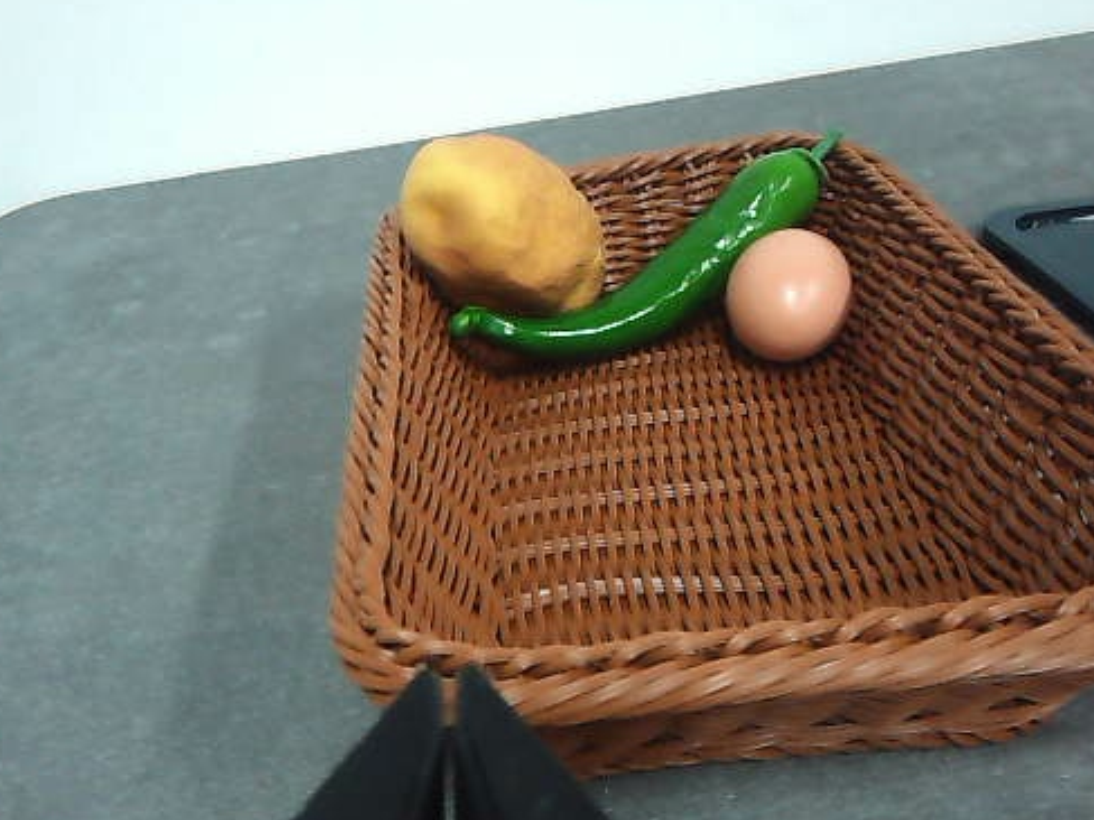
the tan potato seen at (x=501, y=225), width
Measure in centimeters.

Around 7.9 cm.

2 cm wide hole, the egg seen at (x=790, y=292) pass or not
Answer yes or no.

No.

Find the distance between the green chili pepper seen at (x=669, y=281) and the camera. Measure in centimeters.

Around 38.7 cm.

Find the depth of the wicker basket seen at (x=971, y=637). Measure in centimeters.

Around 19.2 cm.

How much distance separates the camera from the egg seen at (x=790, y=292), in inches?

Around 13.8 in.

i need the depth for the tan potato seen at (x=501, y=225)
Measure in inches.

Around 14.0 in.

